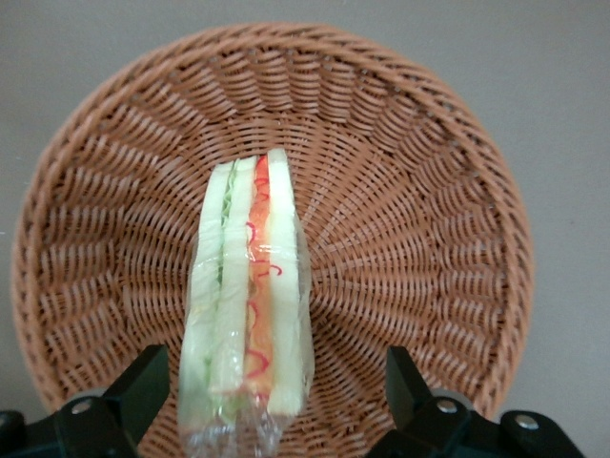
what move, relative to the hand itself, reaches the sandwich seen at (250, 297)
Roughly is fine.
Left: 1 cm, up: 3 cm and back: 1 cm.
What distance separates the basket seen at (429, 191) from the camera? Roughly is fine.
24 cm.
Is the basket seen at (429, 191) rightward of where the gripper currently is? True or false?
True.
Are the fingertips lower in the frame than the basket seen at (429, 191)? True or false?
True.
